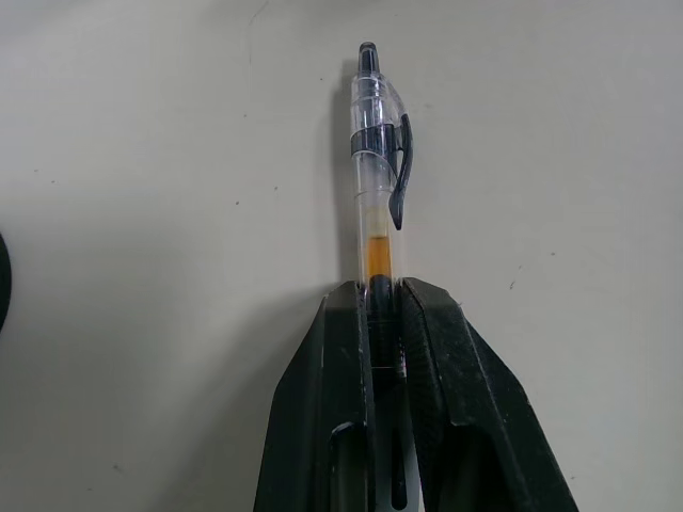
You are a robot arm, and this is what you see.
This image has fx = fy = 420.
estimated depth of the spot at pixel (438, 91) - 0.108 metres
the spot at pixel (346, 169) depth from viewpoint - 0.103 metres
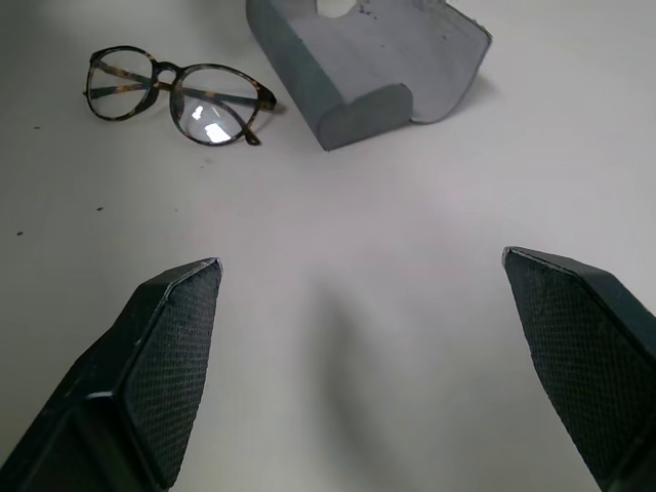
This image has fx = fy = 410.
estimated depth of the spot at pixel (415, 409) - 0.143 metres
the spot at pixel (610, 470) depth from viewpoint - 0.064 metres
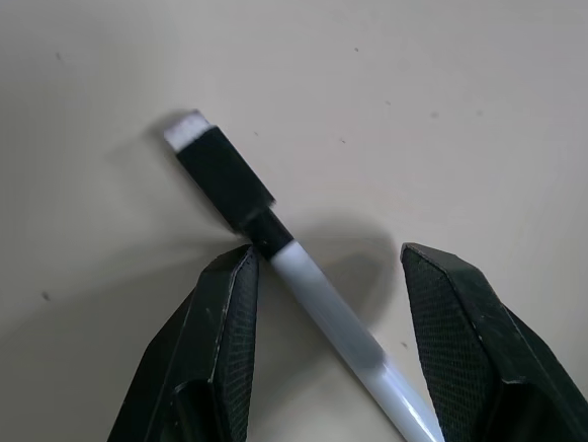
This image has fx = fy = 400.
estimated depth of the white marker located at (314, 294) - 0.097 metres
the spot at pixel (380, 384) depth from viewpoint - 0.096 metres
